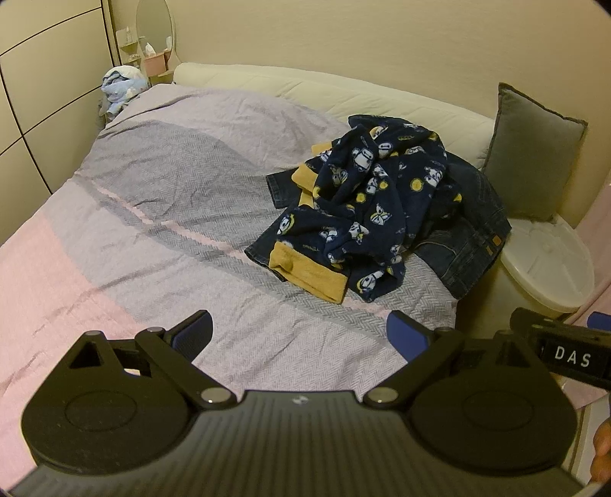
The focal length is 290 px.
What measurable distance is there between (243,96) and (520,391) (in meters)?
0.941

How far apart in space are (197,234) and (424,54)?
86.2 cm

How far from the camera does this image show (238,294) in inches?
21.37

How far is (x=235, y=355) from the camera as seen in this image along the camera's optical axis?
0.460 m

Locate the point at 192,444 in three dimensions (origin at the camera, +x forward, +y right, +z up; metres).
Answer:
(0.044, -0.022, -0.037)

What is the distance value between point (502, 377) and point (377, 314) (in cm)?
43.4

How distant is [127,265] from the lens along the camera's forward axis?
23.84 inches

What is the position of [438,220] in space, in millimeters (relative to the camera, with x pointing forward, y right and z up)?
(487, 252, 68)

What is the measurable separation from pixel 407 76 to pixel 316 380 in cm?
90.8

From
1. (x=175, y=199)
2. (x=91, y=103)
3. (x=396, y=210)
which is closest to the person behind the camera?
(x=396, y=210)

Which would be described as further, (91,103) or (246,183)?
(91,103)

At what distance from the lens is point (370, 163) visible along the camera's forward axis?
0.491m

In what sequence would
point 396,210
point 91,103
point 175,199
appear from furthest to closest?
point 91,103 > point 175,199 > point 396,210

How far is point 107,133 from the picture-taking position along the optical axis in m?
0.744

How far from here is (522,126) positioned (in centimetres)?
48.0

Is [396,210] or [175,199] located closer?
[396,210]

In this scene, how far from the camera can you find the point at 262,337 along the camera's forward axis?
1.572 feet

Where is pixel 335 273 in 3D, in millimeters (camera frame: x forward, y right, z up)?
(500, 57, -30)

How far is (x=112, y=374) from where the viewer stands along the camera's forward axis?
6.0cm

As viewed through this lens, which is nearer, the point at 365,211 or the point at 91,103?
the point at 365,211

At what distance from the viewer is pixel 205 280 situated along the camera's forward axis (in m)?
0.580

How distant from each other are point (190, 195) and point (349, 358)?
554 millimetres

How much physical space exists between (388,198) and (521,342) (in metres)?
0.421
